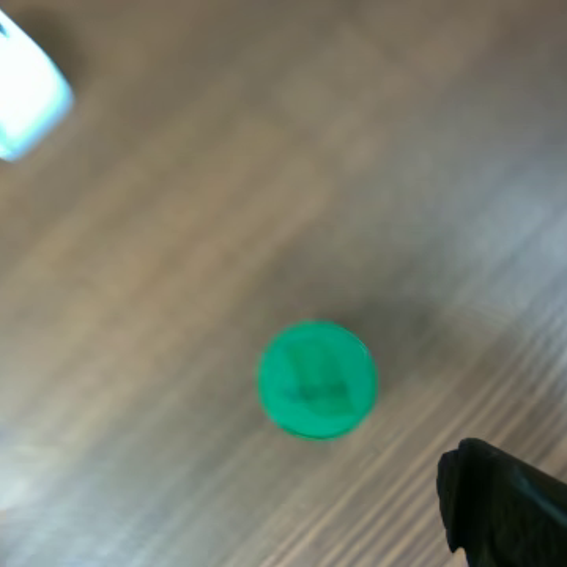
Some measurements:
(1) Which way must you shift to be aligned with the green lid: left or right? Answer in a sentence.
Solution: From the hand's current position, the green lid is to the right.
(2) Determine if the end effector, advanced 30 cm along its pointing direction, would still be short of the green lid.
Solution: No
